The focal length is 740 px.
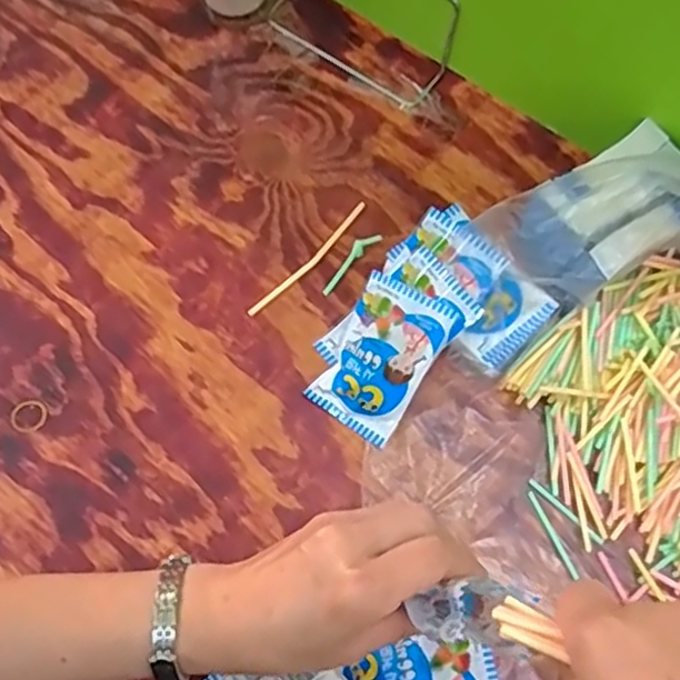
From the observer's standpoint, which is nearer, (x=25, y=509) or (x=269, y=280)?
(x=25, y=509)

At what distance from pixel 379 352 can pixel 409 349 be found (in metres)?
0.020

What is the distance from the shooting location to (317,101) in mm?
599

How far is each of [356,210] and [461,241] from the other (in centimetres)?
9.6

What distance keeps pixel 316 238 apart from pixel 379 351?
11.4 cm

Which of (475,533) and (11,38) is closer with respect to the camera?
(475,533)

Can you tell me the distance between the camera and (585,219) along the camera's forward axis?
479mm

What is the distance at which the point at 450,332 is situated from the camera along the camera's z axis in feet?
1.605

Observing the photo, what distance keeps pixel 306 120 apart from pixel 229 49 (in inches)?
3.54

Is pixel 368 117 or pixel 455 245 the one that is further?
pixel 368 117

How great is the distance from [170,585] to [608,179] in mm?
351

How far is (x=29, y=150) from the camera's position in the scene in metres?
0.574

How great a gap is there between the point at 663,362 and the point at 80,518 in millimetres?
400

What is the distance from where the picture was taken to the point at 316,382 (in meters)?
0.511

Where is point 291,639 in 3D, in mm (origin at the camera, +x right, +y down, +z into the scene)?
(-21, 133, 320)

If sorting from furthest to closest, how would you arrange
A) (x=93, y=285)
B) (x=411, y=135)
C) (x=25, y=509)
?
(x=411, y=135)
(x=93, y=285)
(x=25, y=509)

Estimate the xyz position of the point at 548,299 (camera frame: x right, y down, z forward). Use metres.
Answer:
(0.146, -0.028, 0.523)

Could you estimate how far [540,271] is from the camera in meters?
0.487

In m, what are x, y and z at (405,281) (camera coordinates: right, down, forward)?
(0.044, -0.039, 0.503)

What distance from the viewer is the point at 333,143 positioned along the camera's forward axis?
586 millimetres

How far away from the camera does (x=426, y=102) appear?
606mm

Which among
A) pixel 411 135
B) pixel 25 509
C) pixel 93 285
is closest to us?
pixel 25 509

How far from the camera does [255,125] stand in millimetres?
590
